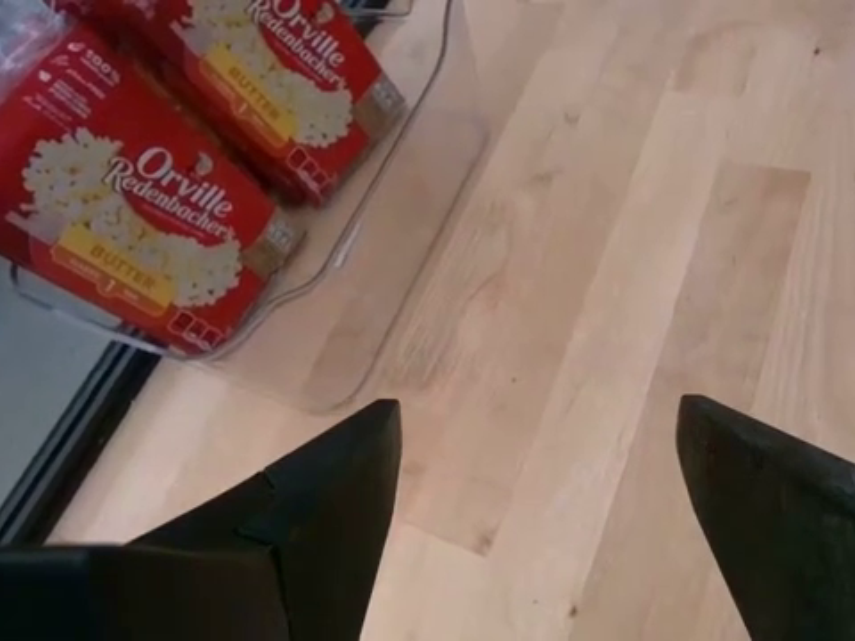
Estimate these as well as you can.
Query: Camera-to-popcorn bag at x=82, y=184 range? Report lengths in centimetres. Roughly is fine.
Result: The popcorn bag at x=82, y=184 appears at a camera distance of 27 centimeters.
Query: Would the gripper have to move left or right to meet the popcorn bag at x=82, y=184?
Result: Relative to the end effector, the popcorn bag at x=82, y=184 falls on the left.
